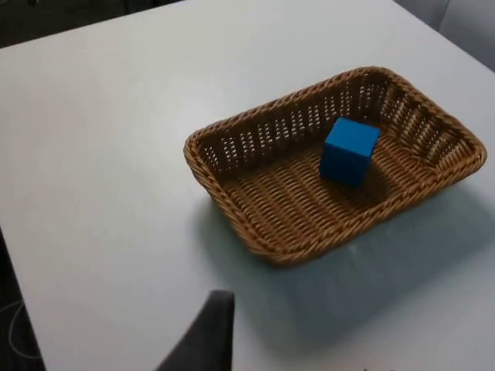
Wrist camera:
The blue cube has a width of 5 cm.
